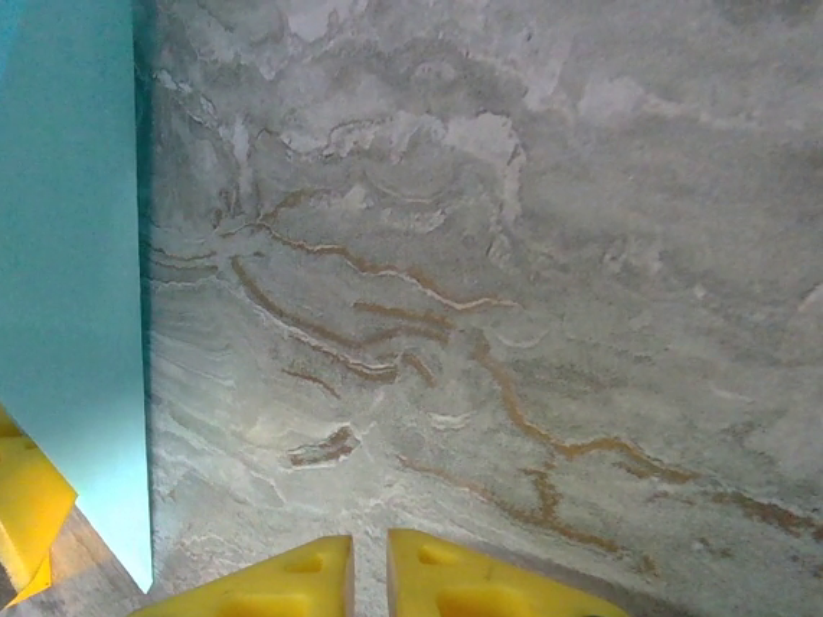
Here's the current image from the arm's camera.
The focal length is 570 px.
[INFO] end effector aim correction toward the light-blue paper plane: 8 cm left, 1 cm up
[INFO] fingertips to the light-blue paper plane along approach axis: 8 cm
